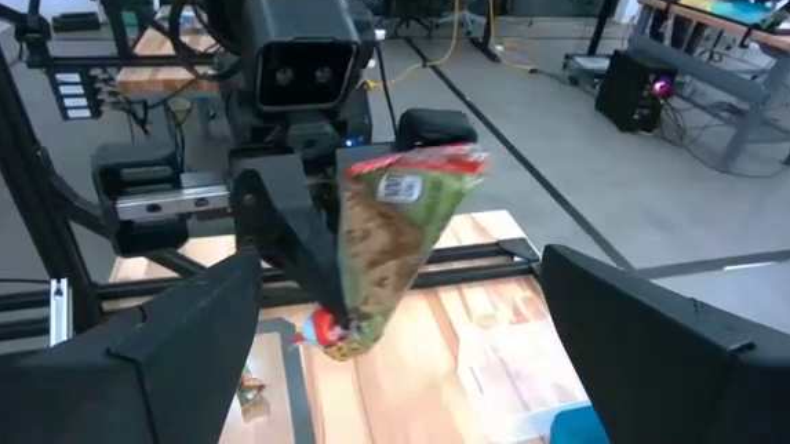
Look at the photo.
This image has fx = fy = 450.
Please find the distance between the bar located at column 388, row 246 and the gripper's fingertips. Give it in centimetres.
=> From the end effector fingertips to the bar located at column 388, row 246 it is 2.2 centimetres.
